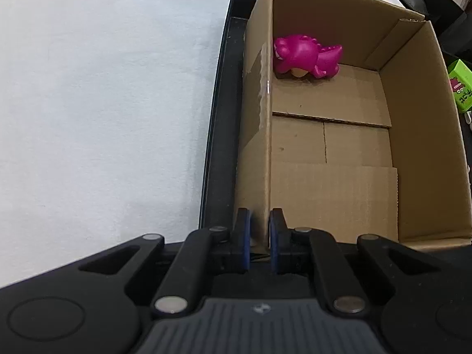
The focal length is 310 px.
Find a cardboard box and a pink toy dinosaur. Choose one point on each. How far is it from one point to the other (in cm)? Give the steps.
Cardboard box: pixel (358, 151), depth ≈ 26.5 cm
Pink toy dinosaur: pixel (299, 53), depth ≈ 24.4 cm
Gap in the image plane ≈ 9.9 cm
Depth gap = 26.5 - 24.4 = 2.1 cm
Total distance = sqrt(gap in the image plane^2 + depth gap^2) = sqrt(9.9^2 + 2.1^2) = 10.1 cm
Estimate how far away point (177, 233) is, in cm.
21.6
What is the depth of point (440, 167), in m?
0.20
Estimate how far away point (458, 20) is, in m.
0.43
